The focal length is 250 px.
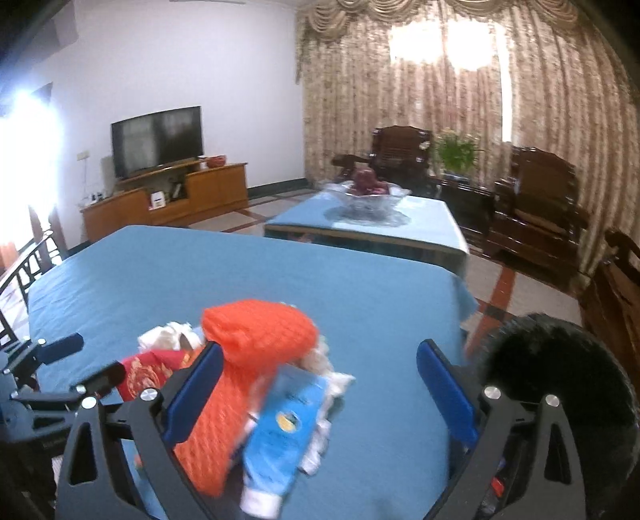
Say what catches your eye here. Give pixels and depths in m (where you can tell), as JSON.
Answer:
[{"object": "blue tube", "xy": [284, 424], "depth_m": 0.165}, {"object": "black bin", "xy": [560, 384]}]

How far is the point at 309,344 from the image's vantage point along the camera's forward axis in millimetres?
192

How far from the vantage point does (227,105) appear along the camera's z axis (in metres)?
2.562

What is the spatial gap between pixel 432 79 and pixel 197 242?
113.51 inches

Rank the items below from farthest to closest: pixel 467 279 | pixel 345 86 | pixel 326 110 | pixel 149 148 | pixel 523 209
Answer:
pixel 326 110 → pixel 345 86 → pixel 149 148 → pixel 523 209 → pixel 467 279

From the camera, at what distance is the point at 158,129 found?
6.414 ft

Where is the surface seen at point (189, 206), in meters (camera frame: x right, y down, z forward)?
(-1.492, -0.753, 2.453)

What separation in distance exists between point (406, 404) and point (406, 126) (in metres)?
2.959

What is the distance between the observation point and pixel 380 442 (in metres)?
0.175

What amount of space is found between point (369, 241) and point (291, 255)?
216 mm

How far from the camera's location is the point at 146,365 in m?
0.181

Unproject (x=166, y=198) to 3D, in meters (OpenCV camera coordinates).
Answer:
(-1.825, -0.880, 2.417)

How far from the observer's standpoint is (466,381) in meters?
0.071

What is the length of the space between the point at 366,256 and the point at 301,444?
1.288ft

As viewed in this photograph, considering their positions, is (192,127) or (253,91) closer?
(192,127)

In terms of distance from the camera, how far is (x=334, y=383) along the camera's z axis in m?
0.209

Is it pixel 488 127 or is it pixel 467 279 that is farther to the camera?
pixel 488 127

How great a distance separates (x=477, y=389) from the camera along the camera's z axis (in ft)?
0.216
